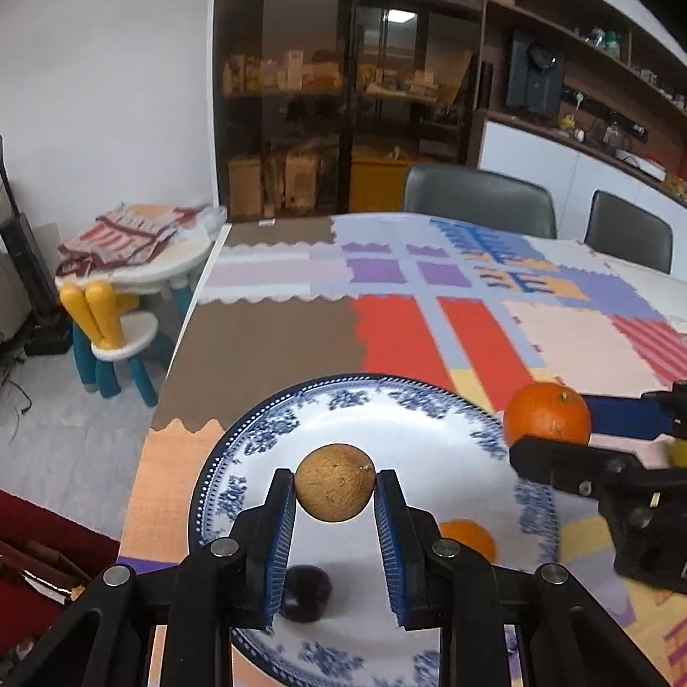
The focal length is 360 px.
> Does the tan round fruit @ column 337, row 475 measure less than 0.5 inches from side to side? (yes/no)
no
> Pick the farther one: the blue-and-white plate or the tan round fruit @ column 337, row 475.
blue-and-white plate
